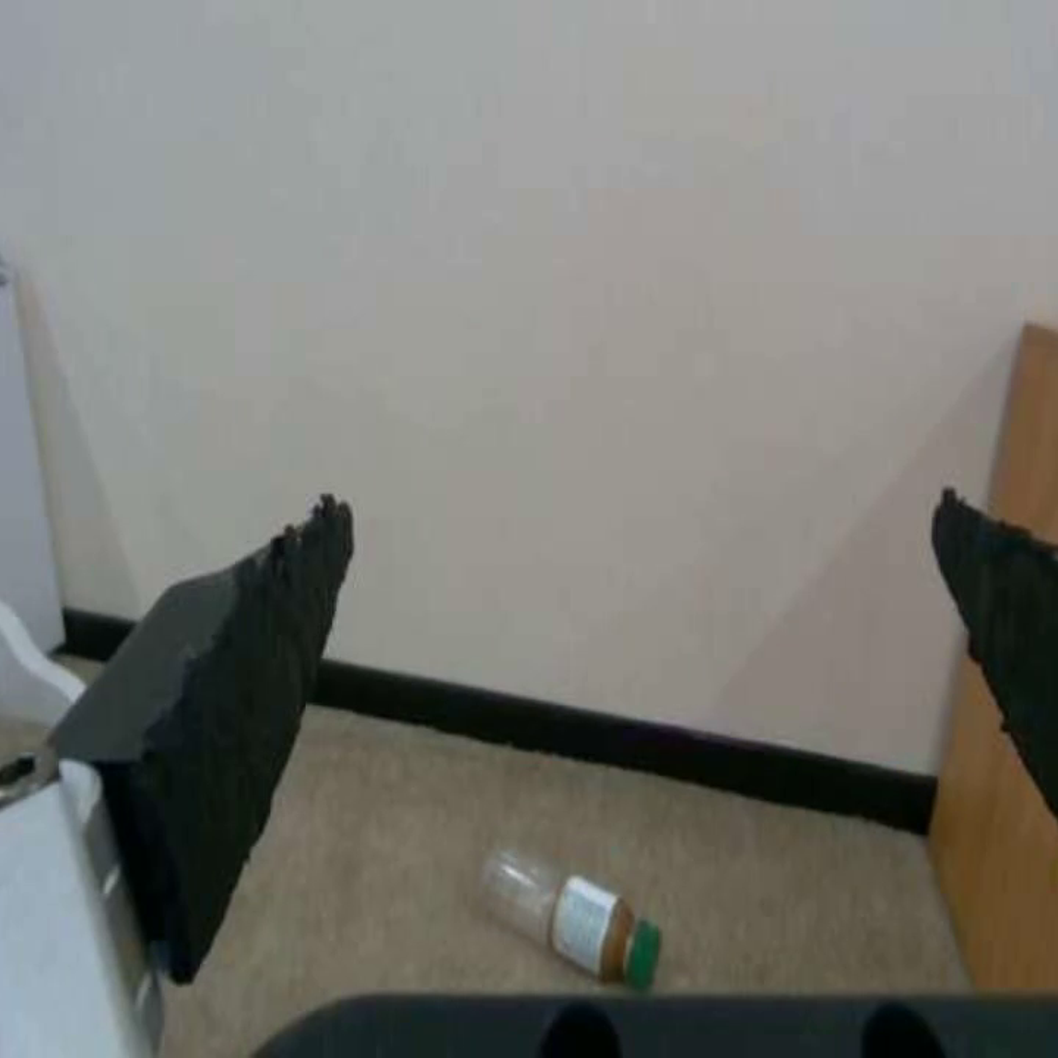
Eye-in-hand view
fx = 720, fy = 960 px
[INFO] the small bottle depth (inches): 25
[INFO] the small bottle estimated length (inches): 7
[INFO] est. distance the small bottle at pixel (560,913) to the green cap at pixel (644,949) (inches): 3
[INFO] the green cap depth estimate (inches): 24
